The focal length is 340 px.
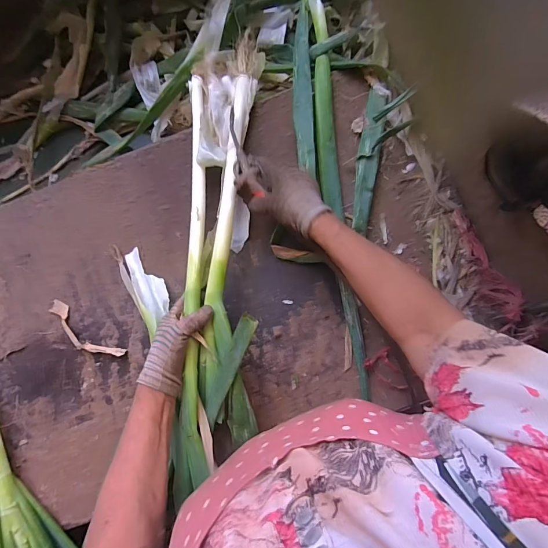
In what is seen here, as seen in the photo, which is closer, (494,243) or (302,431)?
(302,431)

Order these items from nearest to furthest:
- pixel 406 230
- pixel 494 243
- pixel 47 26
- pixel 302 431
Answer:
pixel 302 431 → pixel 494 243 → pixel 406 230 → pixel 47 26

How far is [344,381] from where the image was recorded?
0.547 metres

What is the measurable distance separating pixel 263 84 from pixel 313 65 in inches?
7.13

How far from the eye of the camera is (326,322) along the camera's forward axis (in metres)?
0.572

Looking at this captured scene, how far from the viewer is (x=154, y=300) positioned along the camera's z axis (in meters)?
0.576

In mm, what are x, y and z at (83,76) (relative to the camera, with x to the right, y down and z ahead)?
(-472, -488, 844)

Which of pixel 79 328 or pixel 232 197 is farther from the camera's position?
pixel 79 328

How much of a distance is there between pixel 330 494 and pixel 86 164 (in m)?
0.902

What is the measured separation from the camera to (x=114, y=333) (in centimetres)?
60.3

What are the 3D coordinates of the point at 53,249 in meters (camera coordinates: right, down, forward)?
(-0.405, -0.044, 0.627)

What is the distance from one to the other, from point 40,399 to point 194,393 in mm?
330

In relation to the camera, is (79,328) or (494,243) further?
(79,328)

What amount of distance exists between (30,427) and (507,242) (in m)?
0.813

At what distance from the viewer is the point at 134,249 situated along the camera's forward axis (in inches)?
23.89

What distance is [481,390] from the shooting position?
0.267 metres

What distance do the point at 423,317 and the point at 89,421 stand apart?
0.564m

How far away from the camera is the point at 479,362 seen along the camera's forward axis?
0.947ft

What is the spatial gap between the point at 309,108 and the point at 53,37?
0.715m

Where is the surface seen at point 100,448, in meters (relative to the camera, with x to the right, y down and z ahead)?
(-0.292, 0.293, 0.575)

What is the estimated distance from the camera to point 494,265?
1.659 ft

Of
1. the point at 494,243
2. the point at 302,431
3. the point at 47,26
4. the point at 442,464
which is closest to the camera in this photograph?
the point at 442,464

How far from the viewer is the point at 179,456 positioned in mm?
468
